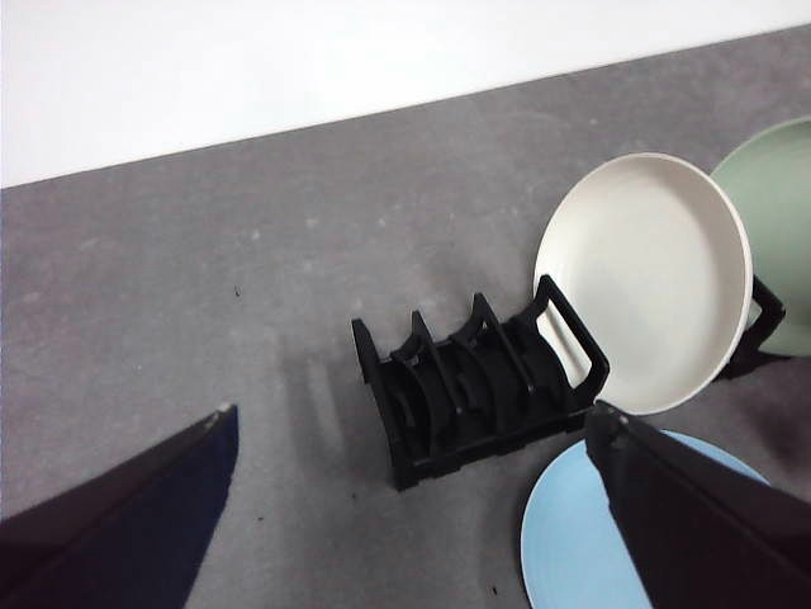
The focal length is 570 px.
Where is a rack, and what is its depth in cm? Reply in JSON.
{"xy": [474, 386], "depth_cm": 49.7}
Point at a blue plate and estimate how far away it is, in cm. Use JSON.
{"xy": [583, 538], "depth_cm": 42.5}
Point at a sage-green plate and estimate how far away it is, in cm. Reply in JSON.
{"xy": [779, 216], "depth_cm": 51.3}
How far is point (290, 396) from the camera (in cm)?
52.0
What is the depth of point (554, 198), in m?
0.684
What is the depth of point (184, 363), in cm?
54.8
